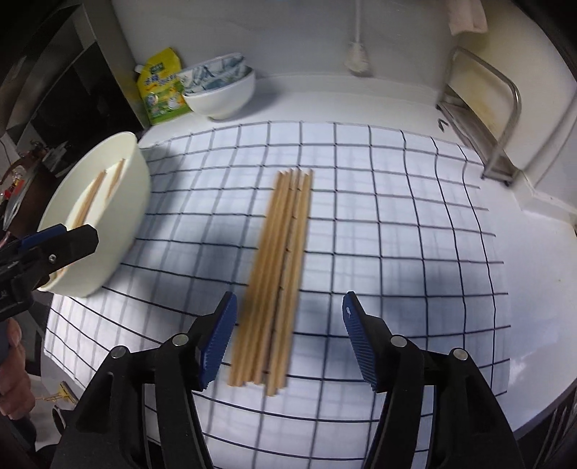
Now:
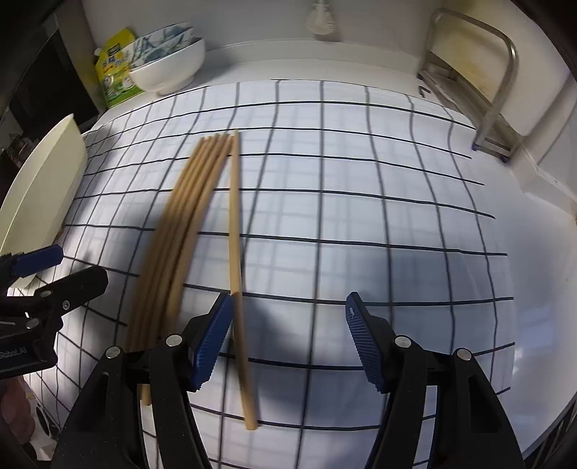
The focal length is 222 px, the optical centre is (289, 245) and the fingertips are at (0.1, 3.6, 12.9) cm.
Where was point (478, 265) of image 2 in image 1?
[482, 272]
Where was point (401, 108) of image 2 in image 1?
[428, 152]
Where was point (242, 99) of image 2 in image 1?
[305, 138]
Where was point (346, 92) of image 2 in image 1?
[387, 138]
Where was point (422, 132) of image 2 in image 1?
[443, 170]
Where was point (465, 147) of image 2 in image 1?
[475, 178]
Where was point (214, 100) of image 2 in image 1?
[278, 135]
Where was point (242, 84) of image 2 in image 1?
[304, 124]
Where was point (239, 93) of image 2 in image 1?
[302, 132]
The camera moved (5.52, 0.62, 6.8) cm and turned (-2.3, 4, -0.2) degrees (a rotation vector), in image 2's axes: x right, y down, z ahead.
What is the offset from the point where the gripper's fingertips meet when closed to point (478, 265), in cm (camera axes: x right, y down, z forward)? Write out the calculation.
Match in image 1: (482, 272)
Lens distortion: too large to triangulate
Depth by eye ≈ 12.5 cm
Right of the camera ≈ 14.6 cm
Down from the camera ≈ 1.5 cm
Offset = (right, down, depth) − fingertips = (14.6, 1.5, 12.5) − (0.1, 3.6, 12.9) = (14.5, -2.1, -0.4) cm
Would closing now pinch that exact spot? no
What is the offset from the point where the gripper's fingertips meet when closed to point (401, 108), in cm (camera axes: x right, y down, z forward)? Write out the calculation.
Match in image 1: (428, 152)
Lens distortion: too large to triangulate
Depth by eye ≈ 17.3 cm
Right of the camera ≈ 11.4 cm
Down from the camera ≈ -14.0 cm
Offset = (right, down, depth) − fingertips = (11.4, -14.0, 17.3) − (0.1, 3.6, 12.9) = (11.3, -17.6, 4.4) cm
Would closing now pinch that exact spot? no
